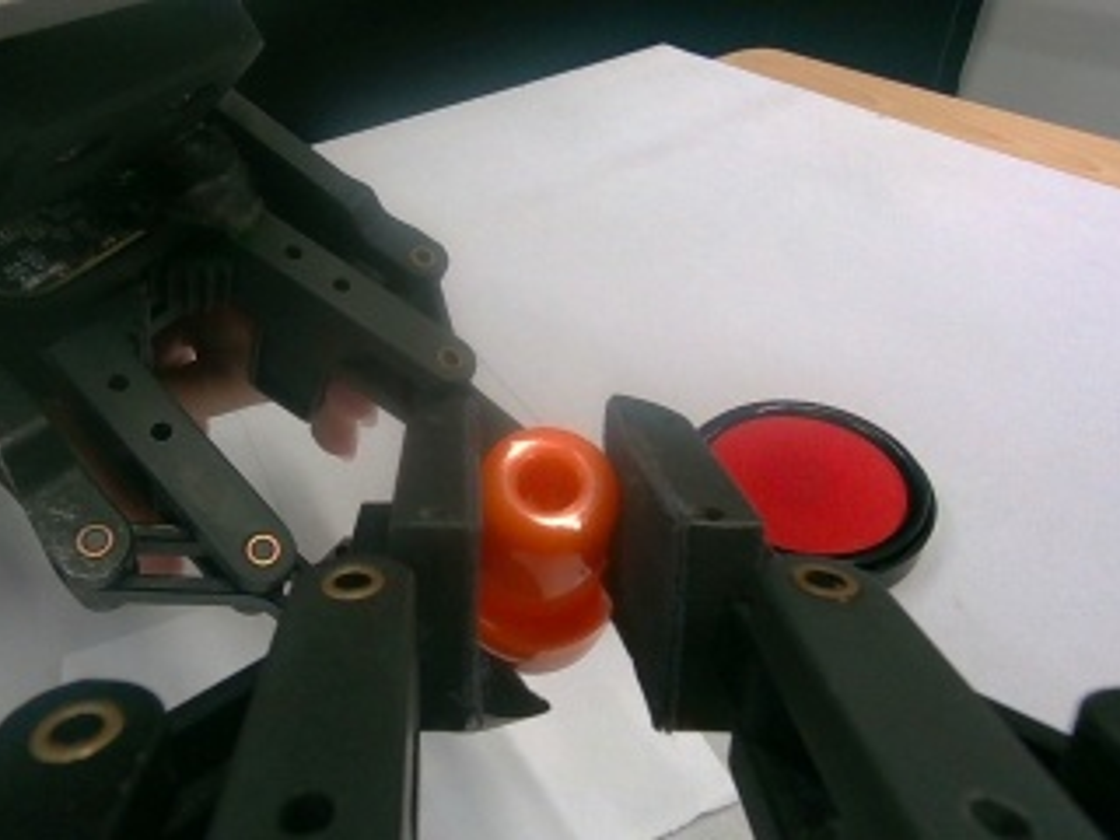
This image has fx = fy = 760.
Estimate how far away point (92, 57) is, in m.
0.09
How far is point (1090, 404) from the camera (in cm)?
24.3
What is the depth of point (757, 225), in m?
0.35
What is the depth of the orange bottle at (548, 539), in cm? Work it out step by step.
Actual size ≈ 3.1 cm
Edges: (545, 670), (552, 429)
Size in pixels = √((552 - 545)² + (670 - 429)²) = 241 px
Depth = focal length · actual size / size in pixels = 760 · 3.1 / 241 = 9.8 cm
